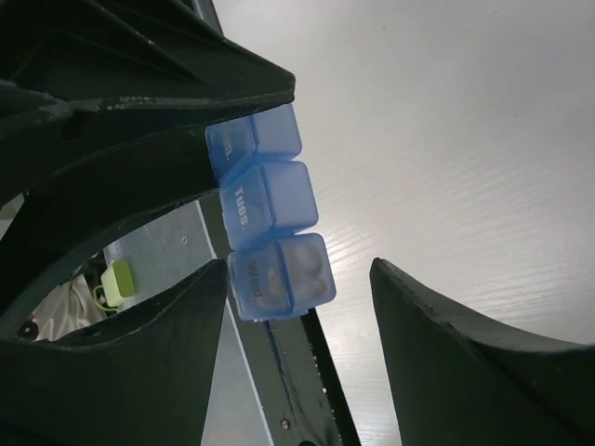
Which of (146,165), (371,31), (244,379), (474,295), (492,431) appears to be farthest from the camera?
(244,379)

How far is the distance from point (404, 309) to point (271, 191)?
0.191ft

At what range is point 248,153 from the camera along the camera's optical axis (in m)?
0.129

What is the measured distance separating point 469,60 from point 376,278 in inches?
6.55

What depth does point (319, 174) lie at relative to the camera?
0.326 metres

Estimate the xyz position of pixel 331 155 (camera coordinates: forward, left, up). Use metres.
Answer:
(0.313, -0.025, 0.060)

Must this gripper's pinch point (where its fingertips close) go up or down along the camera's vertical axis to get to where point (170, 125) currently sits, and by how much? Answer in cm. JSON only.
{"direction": "up", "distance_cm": 4.6}

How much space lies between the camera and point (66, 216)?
0.125 m

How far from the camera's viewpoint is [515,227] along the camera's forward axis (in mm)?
219

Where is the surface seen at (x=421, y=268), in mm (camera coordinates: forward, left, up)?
(268, -88, -32)

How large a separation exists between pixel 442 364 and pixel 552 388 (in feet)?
0.099

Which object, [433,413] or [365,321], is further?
[365,321]

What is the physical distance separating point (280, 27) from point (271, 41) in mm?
16

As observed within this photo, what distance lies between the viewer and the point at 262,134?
13.0 cm

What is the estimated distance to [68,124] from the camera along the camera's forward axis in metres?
0.083

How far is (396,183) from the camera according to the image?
0.896 ft

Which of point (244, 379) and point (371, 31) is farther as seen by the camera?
point (244, 379)

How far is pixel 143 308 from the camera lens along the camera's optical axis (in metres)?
0.092

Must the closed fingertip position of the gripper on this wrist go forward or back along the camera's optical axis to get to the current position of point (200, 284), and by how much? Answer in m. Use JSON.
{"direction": "back", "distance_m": 0.038}

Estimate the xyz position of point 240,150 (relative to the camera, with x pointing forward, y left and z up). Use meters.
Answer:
(0.135, 0.023, 0.028)

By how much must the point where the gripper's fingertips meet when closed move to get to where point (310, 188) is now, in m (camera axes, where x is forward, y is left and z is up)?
(-0.015, -0.004, 0.030)

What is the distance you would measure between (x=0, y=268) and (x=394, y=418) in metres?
0.299

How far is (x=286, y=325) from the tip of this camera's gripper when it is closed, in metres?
0.251

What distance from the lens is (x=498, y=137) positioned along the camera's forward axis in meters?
0.219

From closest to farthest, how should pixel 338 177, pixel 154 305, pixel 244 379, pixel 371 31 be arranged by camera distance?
1. pixel 154 305
2. pixel 371 31
3. pixel 338 177
4. pixel 244 379

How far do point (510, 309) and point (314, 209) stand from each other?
0.556ft

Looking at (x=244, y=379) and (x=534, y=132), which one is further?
(x=244, y=379)
